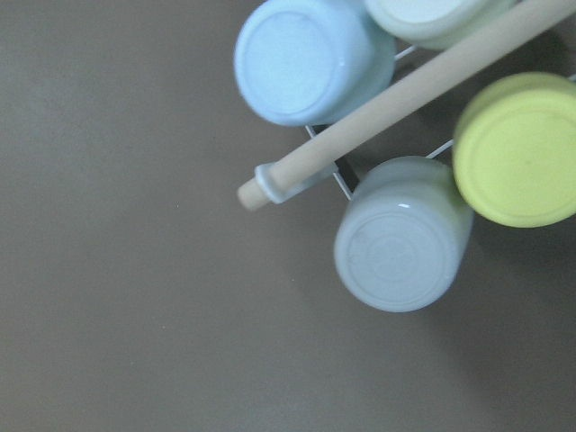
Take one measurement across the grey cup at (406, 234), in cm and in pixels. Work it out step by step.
Real span ≈ 6.2 cm
Opposite edges: (346, 211), (463, 256)
Span in pixels = √((463 - 346)² + (256 - 211)²) = 125 px
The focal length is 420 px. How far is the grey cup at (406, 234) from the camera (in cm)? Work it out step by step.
Depth = focal length · real span / span in pixels = 420 · 6.2 / 125 = 20.8 cm
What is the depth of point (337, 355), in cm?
38.6
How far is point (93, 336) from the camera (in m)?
0.461
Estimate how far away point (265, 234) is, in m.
0.387
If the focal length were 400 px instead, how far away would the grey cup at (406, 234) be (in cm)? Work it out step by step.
Depth = focal length · real span / span in pixels = 400 · 6.2 / 125 = 19.8 cm
